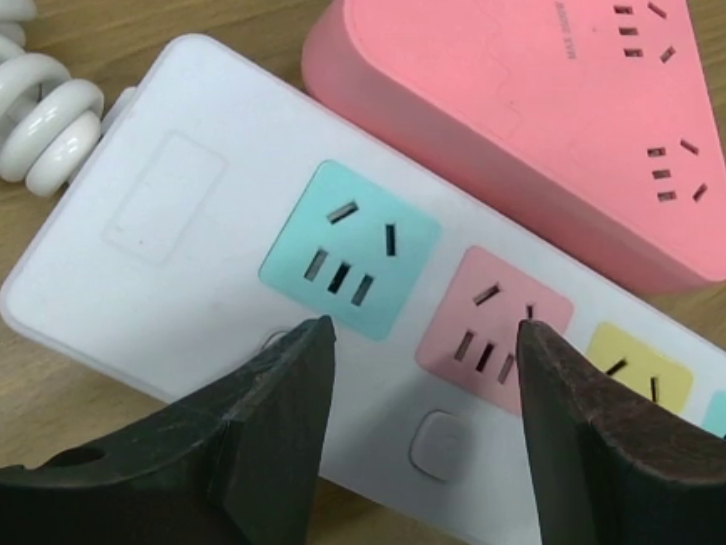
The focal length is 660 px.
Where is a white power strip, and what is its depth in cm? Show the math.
Location: (231, 216)
Edges: (349, 488), (511, 222)
Size in pixels = √((511 − 349)² + (488 − 222)²) = 311 px
Actual size ≈ 7.4 cm
Distance = focal length × actual size / size in pixels = 660 × 7.4 / 311 = 15.7 cm
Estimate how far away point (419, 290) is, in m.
0.16
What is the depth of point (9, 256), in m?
0.16
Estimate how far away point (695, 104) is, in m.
0.19
